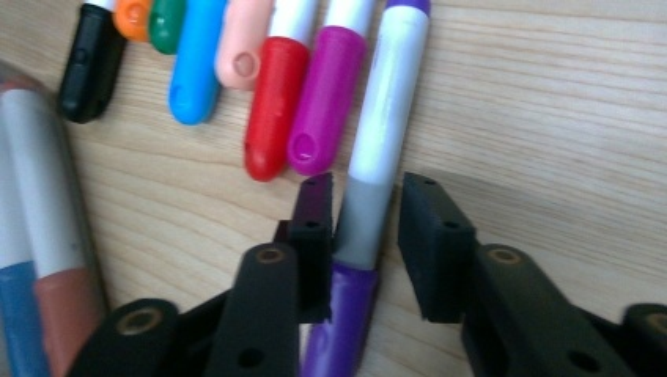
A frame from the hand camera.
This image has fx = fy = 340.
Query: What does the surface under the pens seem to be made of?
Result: It seems to be made of light wood, or something with a wood-grain finish.
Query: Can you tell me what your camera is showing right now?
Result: Dark gripper fingers are on either side of a white pen with a purple end, with a row of colourful pens behind it and two more pens at the left edge, all over a light wood-grain surface.
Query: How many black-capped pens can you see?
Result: There is one black-capped pen.
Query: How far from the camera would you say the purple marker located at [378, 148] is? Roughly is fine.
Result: 10 cm
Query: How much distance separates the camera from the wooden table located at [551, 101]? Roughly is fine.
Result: 10 cm
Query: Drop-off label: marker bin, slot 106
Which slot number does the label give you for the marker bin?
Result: Slot 106
